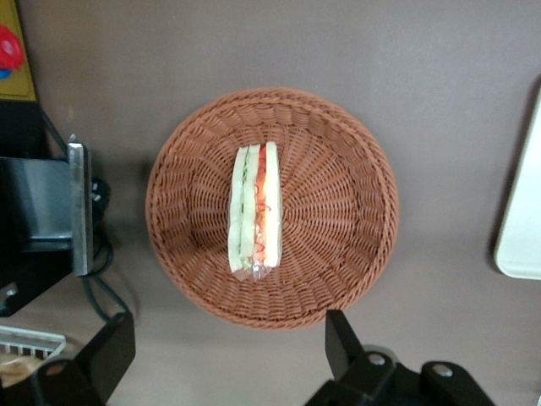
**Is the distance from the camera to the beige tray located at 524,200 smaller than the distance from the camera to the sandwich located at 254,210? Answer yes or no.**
no

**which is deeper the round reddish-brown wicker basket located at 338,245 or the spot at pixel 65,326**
It's the spot at pixel 65,326.

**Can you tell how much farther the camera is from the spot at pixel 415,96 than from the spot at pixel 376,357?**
Something like 28.3 cm.

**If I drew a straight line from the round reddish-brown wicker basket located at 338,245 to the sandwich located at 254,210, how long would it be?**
Roughly 15.0 cm.

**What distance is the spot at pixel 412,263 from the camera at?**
Roughly 44.5 cm.

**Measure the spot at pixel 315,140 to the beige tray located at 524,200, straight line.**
Best guess: 27.4 cm.

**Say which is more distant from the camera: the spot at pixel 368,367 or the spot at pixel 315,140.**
It's the spot at pixel 315,140.

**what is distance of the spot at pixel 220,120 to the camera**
The spot at pixel 220,120 sits about 36.8 cm away.

